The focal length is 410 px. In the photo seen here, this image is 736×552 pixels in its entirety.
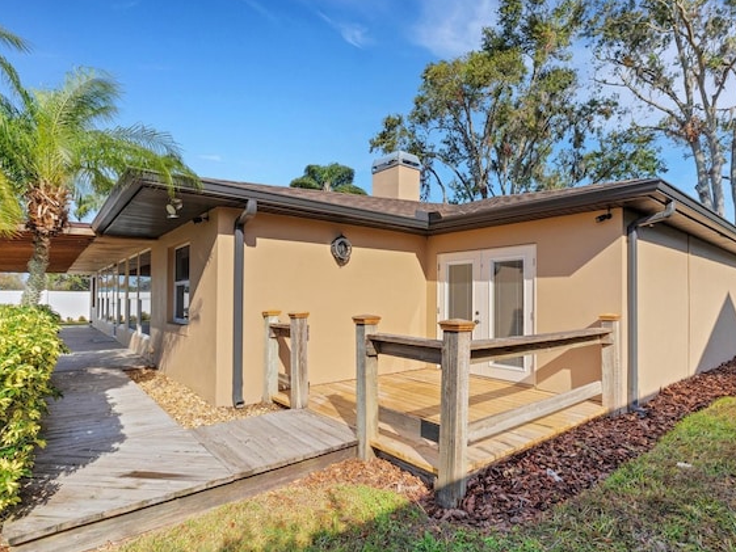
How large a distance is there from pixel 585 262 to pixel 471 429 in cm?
335

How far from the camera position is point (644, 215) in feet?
18.0

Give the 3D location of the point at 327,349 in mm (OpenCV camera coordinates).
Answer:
(-636, 1151, 6324)

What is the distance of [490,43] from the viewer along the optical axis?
1747cm

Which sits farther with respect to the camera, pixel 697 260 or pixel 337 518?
pixel 697 260

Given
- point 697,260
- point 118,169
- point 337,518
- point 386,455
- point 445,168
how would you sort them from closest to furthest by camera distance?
point 337,518 < point 386,455 < point 118,169 < point 697,260 < point 445,168

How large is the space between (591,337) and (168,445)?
4.79 m

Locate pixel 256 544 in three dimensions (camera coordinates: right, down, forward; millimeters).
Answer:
(-736, 1774, 2638)

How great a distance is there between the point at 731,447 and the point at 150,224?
27.5ft

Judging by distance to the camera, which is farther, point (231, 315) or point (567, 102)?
point (567, 102)

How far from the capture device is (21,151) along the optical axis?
4.84 metres

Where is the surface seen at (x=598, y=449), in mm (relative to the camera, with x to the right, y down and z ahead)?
(2343, 1763, 4063)

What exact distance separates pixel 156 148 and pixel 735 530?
21.3 ft

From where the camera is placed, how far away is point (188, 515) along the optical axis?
296 centimetres

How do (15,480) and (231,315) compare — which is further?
(231,315)

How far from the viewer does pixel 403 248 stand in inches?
291

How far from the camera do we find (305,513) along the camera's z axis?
9.84 ft

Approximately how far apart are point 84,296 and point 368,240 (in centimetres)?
2338

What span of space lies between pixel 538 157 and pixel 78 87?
60.7 ft

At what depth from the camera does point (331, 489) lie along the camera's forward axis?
336 centimetres

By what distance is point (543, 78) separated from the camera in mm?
17412

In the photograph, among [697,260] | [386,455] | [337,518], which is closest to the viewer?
[337,518]

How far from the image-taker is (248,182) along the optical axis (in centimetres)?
749
